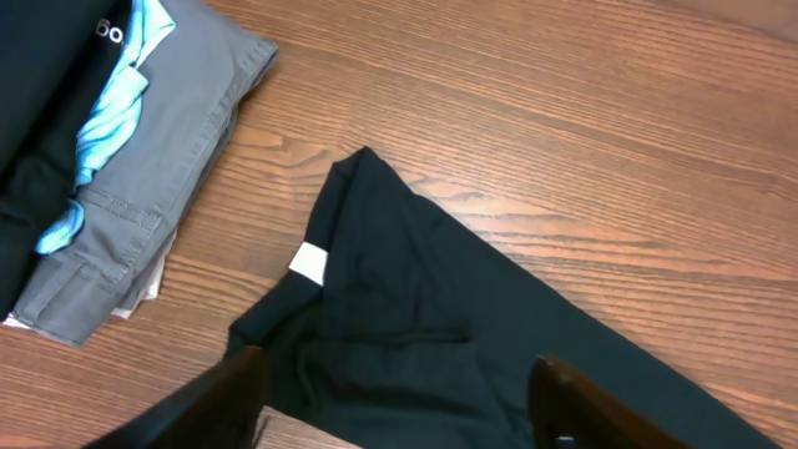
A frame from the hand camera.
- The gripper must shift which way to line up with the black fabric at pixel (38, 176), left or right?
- left
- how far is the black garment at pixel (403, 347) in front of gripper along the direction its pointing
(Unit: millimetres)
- about 197 mm
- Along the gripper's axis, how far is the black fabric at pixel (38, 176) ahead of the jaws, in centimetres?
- about 15.8 cm
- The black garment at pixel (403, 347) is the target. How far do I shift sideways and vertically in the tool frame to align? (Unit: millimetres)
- right: 3 mm, down: 176 mm
